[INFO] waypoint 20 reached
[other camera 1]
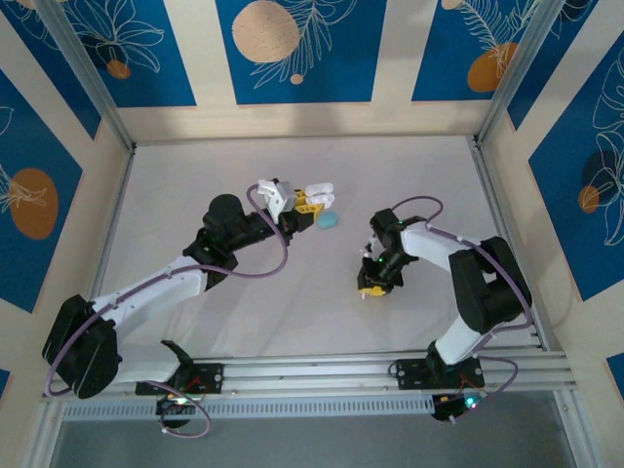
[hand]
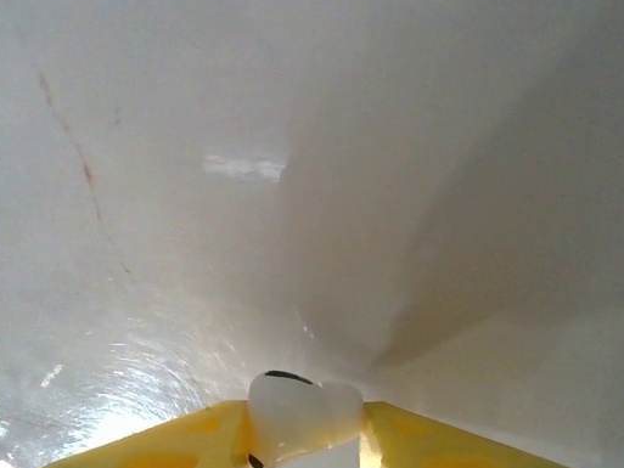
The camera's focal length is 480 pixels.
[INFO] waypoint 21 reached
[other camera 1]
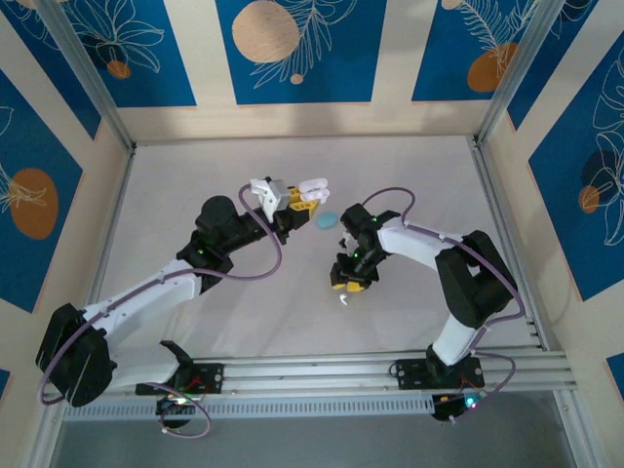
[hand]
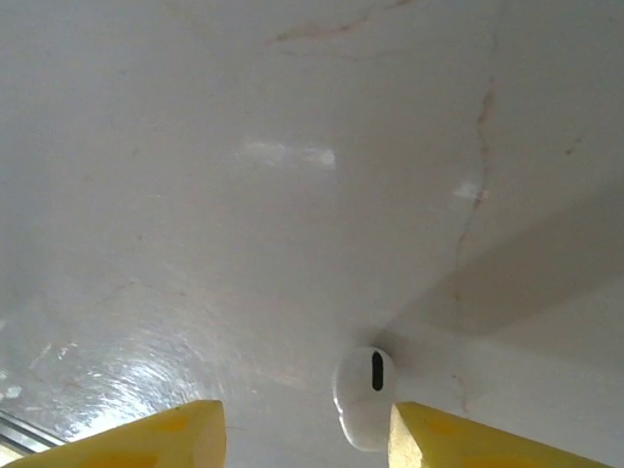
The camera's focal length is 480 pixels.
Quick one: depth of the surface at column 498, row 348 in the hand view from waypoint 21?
That's 10.0 centimetres.
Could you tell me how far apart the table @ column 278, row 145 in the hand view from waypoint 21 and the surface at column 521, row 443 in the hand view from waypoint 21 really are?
Estimated: 6.6 centimetres.
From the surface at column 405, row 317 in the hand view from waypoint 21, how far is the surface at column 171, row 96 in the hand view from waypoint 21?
approx 6.8 centimetres
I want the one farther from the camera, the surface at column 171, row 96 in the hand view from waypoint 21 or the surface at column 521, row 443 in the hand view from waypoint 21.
The surface at column 171, row 96 in the hand view from waypoint 21 is deeper.
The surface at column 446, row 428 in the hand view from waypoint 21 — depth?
I'd estimate 7.7 centimetres.
